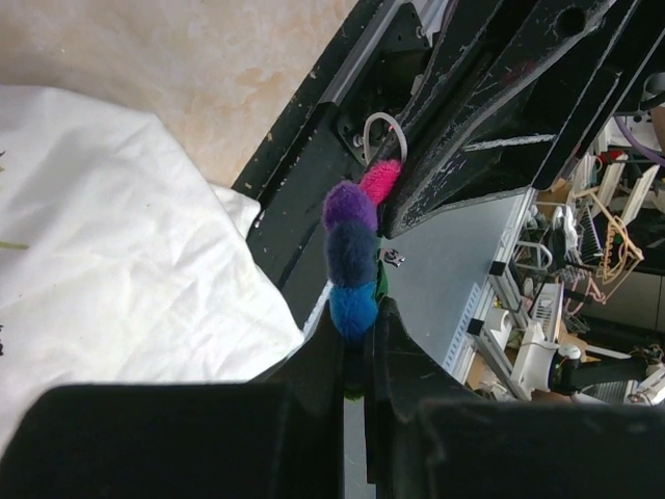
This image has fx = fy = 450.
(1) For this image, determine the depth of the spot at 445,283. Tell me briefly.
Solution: I'd estimate 701 mm.
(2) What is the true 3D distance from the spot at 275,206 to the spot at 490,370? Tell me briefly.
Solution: About 643 mm.
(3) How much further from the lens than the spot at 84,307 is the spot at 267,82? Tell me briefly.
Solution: That's about 99 mm.
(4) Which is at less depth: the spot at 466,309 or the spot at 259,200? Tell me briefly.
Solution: Should be the spot at 259,200.
